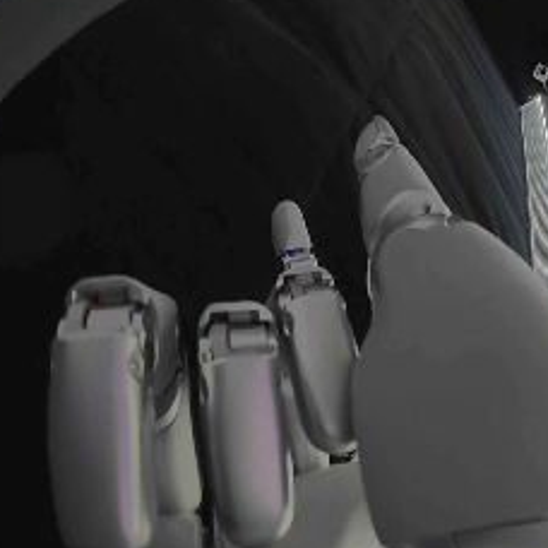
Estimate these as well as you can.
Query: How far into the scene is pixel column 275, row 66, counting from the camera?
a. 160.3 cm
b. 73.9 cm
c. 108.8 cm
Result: b.
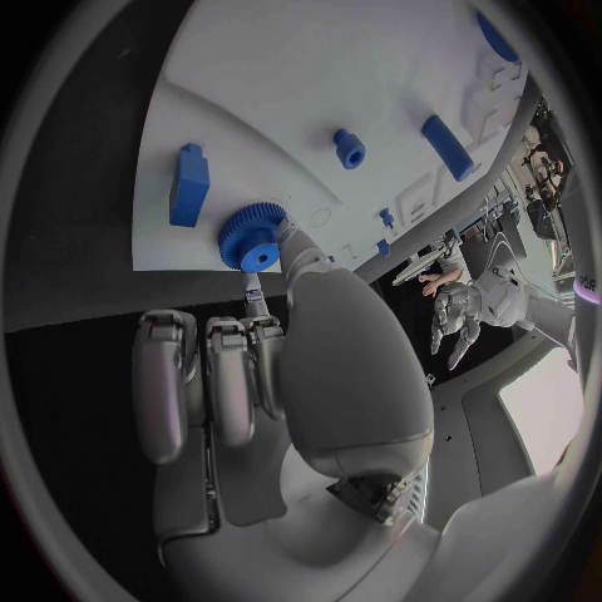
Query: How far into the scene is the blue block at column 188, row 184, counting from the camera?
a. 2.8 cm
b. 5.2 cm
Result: b.
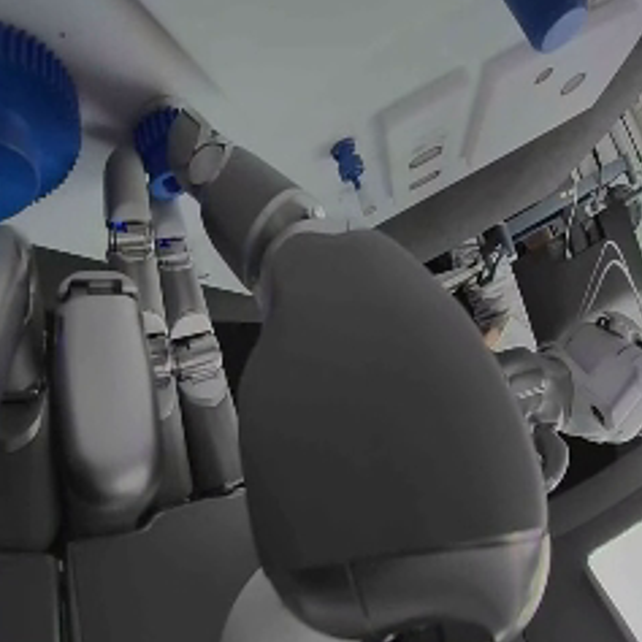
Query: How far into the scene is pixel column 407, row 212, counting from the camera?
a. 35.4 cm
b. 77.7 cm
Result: a.
